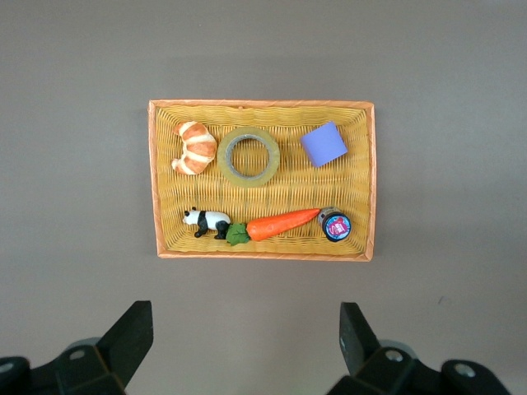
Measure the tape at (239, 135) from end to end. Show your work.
True span ≈ 11.2 cm
Endpoints: (217, 157), (279, 157)
Span in the image = 279 - 217 = 62 px
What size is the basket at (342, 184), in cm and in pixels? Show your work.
True span ≈ 40.0 cm
Endpoints: (152, 179), (376, 180)
Span in the image = √((376 - 152)² + (180 - 179)²) = 224 px
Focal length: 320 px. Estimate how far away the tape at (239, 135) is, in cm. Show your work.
Distance = focal length · true span / span in the image = 320 · 11.2 / 62 = 57.8 cm
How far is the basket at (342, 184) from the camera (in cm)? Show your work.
Distance = focal length · true span / span in the image = 320 · 40.0 / 224 = 57.1 cm
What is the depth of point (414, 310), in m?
0.65
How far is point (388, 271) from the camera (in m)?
0.65
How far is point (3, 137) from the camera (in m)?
0.63
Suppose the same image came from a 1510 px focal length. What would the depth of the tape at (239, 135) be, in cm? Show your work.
Distance = focal length · true span / span in the image = 1510 · 11.2 / 62 = 272.8 cm
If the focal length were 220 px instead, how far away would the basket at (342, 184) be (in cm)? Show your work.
Distance = focal length · true span / span in the image = 220 · 40.0 / 224 = 39.3 cm
